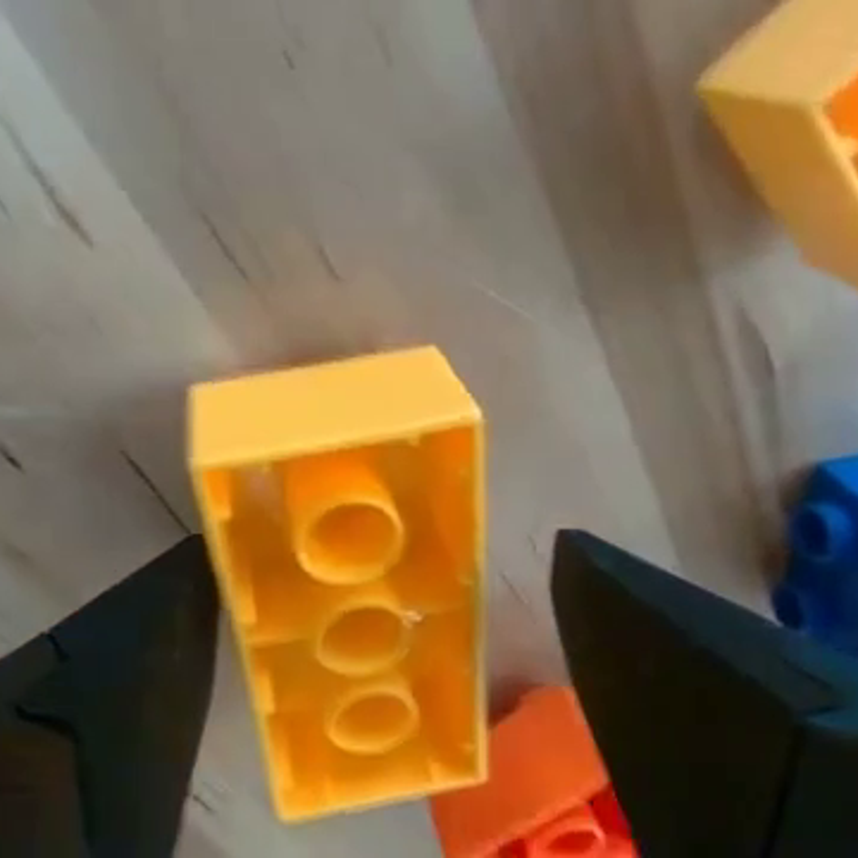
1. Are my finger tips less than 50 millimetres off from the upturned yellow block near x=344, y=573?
yes
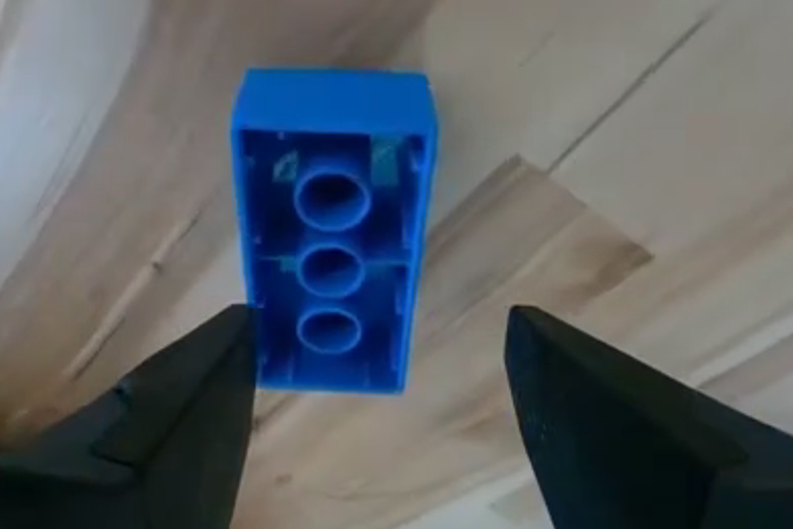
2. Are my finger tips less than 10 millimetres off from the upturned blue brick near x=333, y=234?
no
